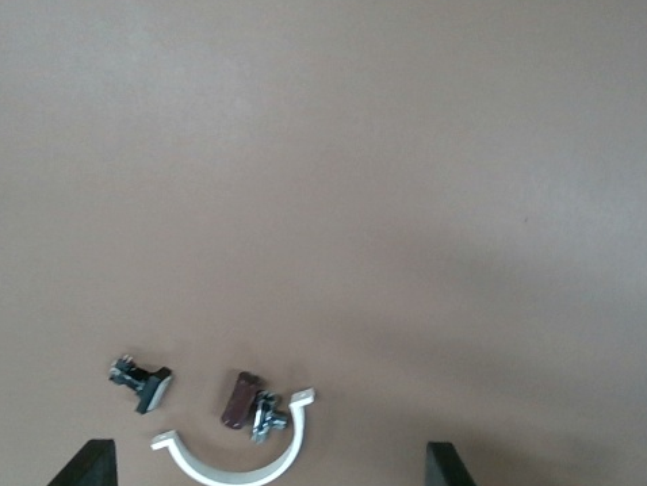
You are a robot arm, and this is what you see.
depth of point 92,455 5.3 inches.
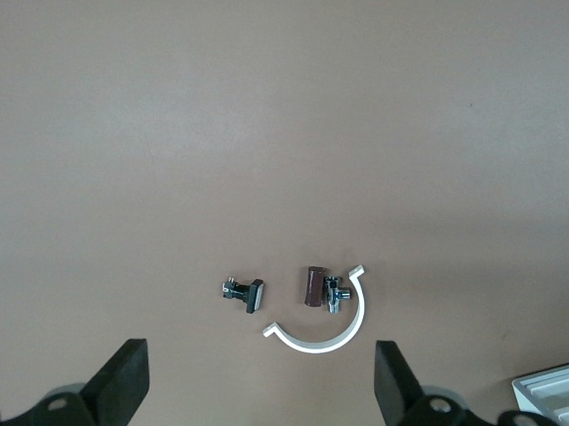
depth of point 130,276 26.2 inches.
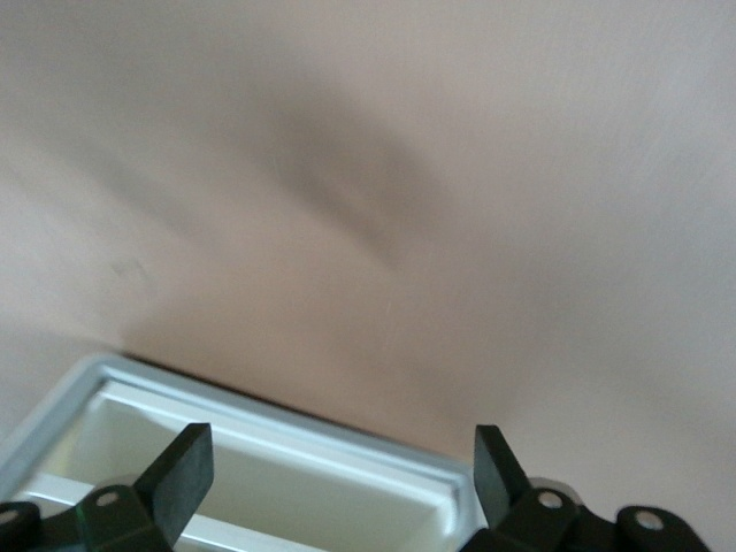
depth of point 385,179 8.1 inches.
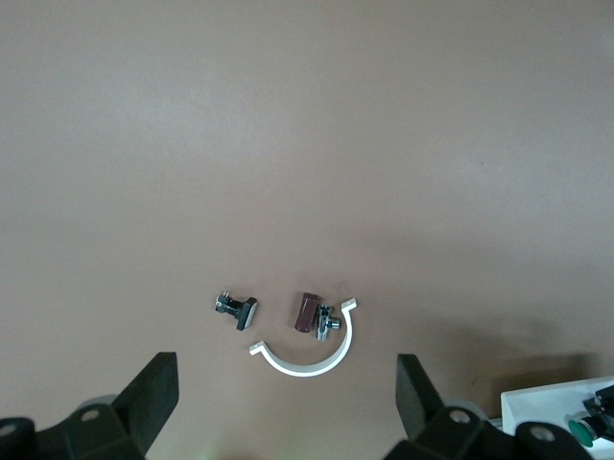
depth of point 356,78 22.7 inches.
